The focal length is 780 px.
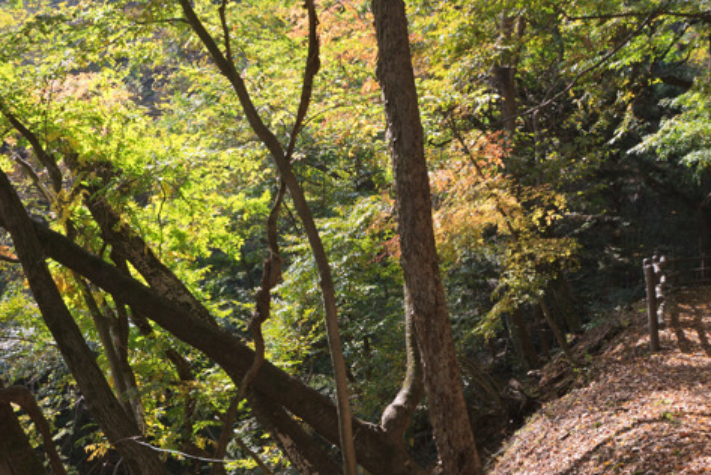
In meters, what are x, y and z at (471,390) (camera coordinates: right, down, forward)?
(1.95, 2.66, 13.74)

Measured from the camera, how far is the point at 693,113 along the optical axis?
1428cm

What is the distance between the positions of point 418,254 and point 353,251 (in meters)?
5.46

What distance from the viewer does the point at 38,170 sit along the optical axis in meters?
8.56

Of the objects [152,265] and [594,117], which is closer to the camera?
[152,265]

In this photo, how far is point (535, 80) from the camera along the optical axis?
15.9m

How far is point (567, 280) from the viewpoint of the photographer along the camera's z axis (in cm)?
1729

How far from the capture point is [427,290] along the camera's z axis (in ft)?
17.7

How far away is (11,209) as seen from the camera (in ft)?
16.9

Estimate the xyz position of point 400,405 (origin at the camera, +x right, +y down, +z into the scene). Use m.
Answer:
(0.37, 1.43, 6.64)

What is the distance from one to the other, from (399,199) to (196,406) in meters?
4.14

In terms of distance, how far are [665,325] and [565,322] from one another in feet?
12.4

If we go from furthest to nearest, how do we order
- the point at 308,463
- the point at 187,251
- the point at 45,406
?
the point at 45,406, the point at 187,251, the point at 308,463

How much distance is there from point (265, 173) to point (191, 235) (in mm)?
2727

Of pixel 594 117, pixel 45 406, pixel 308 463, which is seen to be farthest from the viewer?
pixel 594 117

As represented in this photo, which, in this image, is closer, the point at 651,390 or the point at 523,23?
the point at 651,390

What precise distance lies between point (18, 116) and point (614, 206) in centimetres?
1580

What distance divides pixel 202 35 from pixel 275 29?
464 cm

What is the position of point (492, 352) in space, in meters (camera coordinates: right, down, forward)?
(2.79, 2.45, 16.79)

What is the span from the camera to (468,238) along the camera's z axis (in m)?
11.0

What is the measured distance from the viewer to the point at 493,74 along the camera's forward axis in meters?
13.7

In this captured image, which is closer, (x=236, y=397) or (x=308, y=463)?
(x=236, y=397)

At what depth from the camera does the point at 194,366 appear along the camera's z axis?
31.4 feet
